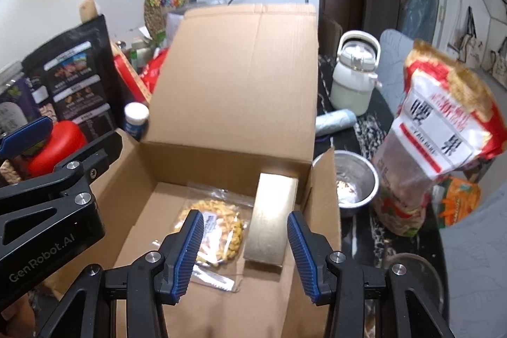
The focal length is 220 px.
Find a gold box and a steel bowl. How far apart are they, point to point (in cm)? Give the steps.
Gold box: at (272, 219), depth ≈ 22.5 cm
Steel bowl: at (351, 181), depth ≈ 30.3 cm
Offset in the image plane ≈ 13.7 cm
Depth offset = 30.3 - 22.5 = 7.8 cm
Straight-line distance = √(offset in the image plane² + depth offset²) = √(13.7² + 7.8²) = 15.8 cm
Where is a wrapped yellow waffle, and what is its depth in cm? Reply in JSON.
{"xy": [214, 230], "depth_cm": 24.4}
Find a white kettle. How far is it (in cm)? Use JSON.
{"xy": [355, 76], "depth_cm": 37.9}
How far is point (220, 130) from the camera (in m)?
0.260
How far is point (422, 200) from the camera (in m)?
0.189
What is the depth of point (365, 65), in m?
0.362
